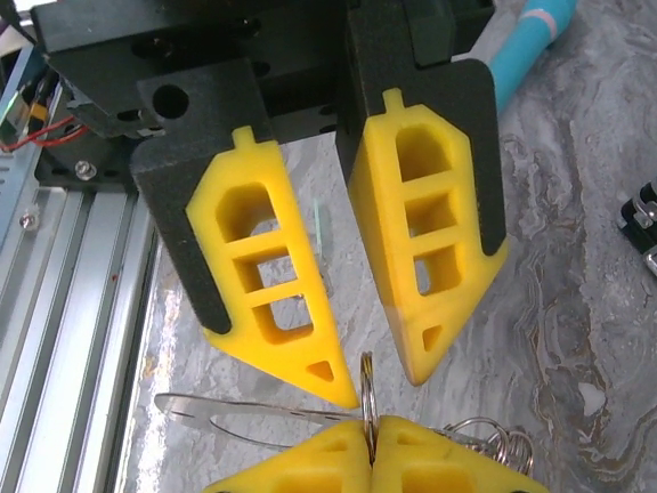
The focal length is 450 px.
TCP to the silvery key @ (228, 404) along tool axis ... 14 cm
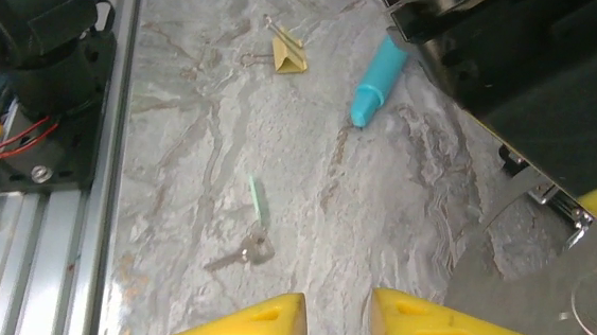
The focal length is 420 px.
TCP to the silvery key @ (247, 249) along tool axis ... 19 cm
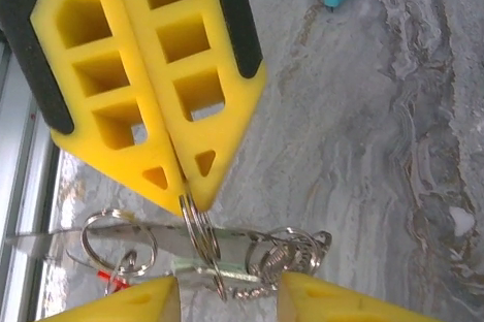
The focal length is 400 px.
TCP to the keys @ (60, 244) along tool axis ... 14 cm
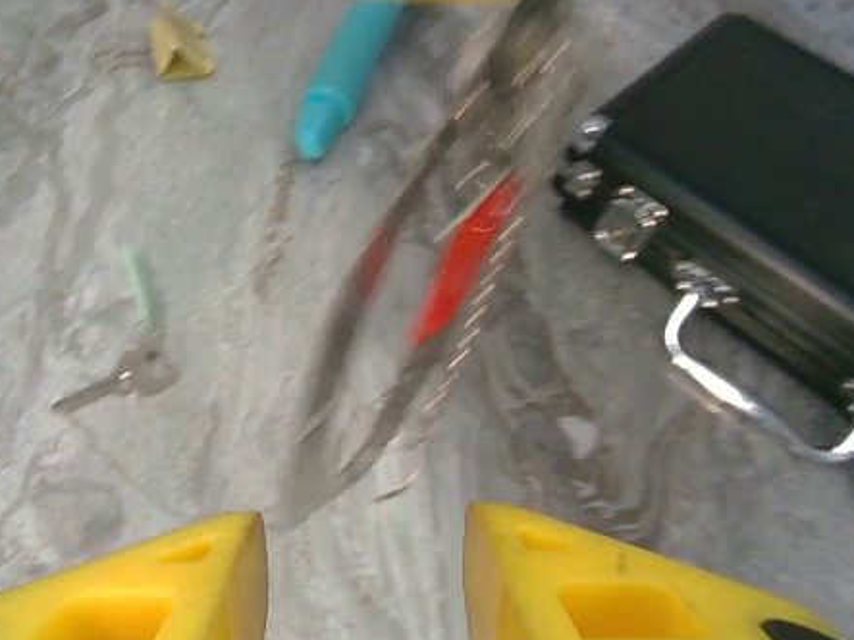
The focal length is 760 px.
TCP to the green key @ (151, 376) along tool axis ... 21 cm
